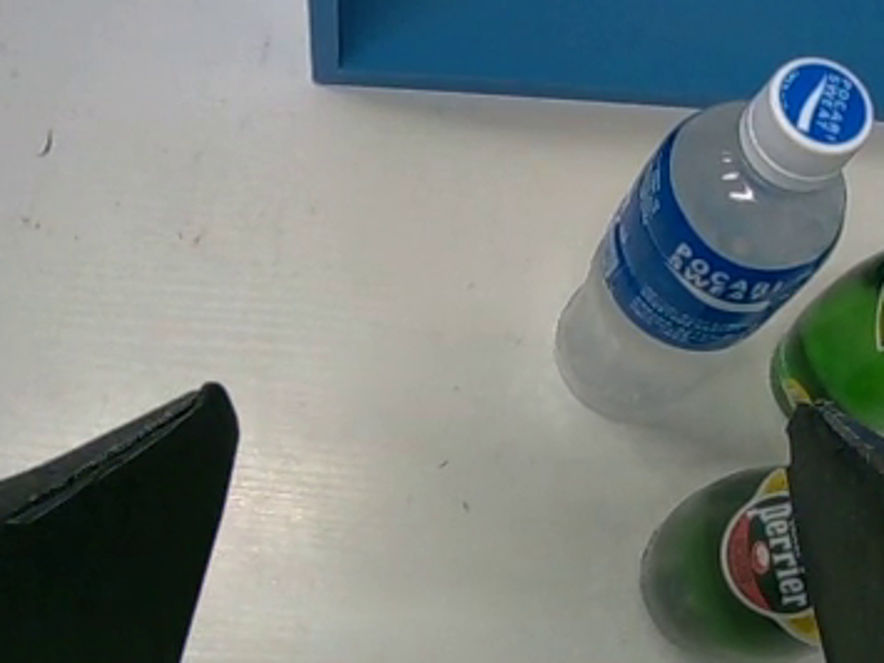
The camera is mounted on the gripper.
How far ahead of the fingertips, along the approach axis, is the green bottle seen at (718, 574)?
5.5 cm.
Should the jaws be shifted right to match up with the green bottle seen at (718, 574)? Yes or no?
Yes.
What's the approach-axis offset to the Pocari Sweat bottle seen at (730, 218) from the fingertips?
11.6 cm.
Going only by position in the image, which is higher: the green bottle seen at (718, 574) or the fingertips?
The fingertips.
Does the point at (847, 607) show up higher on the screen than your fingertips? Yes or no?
No.
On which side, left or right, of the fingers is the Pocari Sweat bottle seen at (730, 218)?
Right.
